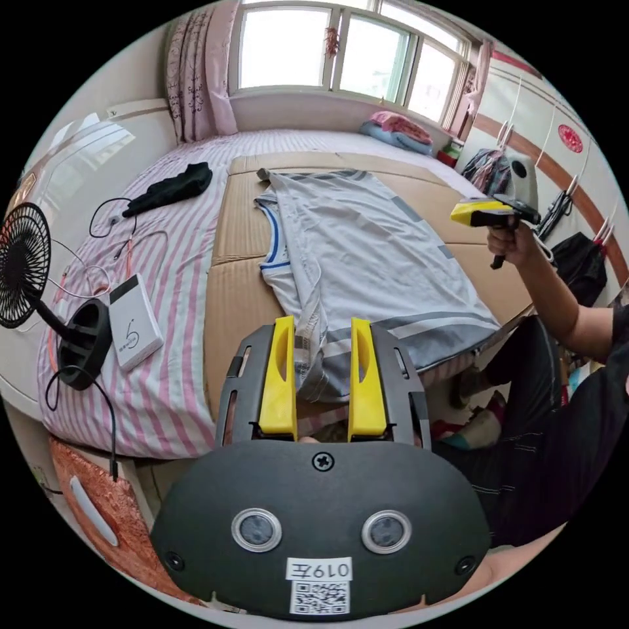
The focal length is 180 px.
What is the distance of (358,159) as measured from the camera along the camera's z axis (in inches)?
27.18

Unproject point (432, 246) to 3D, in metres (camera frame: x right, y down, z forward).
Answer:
(0.280, -0.176, 0.377)

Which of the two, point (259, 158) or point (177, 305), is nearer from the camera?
point (177, 305)

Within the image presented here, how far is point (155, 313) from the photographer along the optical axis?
0.818ft

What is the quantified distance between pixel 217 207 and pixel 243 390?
53.1 centimetres

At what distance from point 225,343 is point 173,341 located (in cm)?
9.6

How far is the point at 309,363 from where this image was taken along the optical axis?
205 mm

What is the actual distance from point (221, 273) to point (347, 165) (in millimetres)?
728

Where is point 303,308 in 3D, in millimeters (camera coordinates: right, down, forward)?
(-17, -14, 245)

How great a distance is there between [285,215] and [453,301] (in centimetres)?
38.6

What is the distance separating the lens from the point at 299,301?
25.5cm

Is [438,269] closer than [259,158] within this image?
Yes

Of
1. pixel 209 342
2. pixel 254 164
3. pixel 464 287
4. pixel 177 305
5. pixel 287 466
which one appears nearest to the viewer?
pixel 287 466

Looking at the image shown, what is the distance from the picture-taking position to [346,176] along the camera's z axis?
519 millimetres

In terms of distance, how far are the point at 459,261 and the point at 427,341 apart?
0.301m

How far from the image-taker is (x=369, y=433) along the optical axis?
0.197 feet

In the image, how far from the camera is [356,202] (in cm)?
43.0

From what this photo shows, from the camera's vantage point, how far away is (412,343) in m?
0.240

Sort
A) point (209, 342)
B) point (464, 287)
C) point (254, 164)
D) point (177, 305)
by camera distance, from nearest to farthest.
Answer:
1. point (209, 342)
2. point (177, 305)
3. point (464, 287)
4. point (254, 164)

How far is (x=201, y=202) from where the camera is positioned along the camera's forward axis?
423 millimetres

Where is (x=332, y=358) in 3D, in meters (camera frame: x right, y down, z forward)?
(0.019, 0.048, 0.219)

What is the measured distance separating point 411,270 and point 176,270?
0.459 m
